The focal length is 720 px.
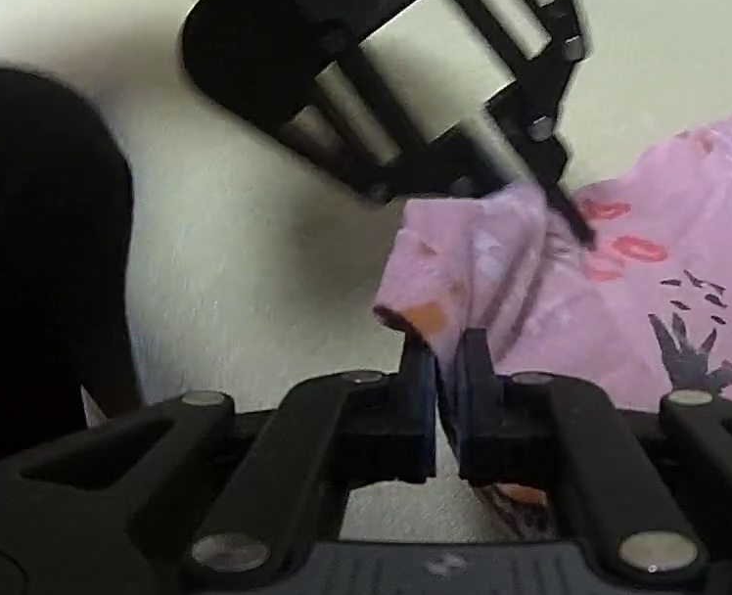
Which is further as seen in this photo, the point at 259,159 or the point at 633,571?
the point at 259,159

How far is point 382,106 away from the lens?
0.212 meters

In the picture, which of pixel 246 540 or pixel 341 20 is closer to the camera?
pixel 246 540

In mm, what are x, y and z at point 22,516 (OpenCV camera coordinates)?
(-33, 22, 64)

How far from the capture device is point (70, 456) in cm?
7.6

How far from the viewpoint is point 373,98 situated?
21.1 cm

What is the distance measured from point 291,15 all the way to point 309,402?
0.140 metres

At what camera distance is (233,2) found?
0.195m

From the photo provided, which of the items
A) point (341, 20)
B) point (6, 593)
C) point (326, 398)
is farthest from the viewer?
point (341, 20)

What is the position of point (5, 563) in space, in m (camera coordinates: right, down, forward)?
(-0.033, 0.025, 0.057)

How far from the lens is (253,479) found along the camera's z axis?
74 mm

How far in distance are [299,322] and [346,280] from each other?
0.87 inches

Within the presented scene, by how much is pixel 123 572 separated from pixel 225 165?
0.230 metres

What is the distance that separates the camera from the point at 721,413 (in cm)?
8.2

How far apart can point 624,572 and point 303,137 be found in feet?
0.600

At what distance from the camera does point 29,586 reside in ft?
0.181

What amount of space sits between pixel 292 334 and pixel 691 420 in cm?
15.5

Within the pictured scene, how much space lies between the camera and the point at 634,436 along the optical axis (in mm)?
84

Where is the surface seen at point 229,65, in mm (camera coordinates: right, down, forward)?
(-41, -67, 205)

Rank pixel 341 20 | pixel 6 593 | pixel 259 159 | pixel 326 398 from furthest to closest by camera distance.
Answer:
1. pixel 259 159
2. pixel 341 20
3. pixel 326 398
4. pixel 6 593

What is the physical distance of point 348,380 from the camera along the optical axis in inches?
3.99

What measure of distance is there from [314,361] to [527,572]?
6.26 inches

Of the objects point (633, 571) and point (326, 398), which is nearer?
point (633, 571)
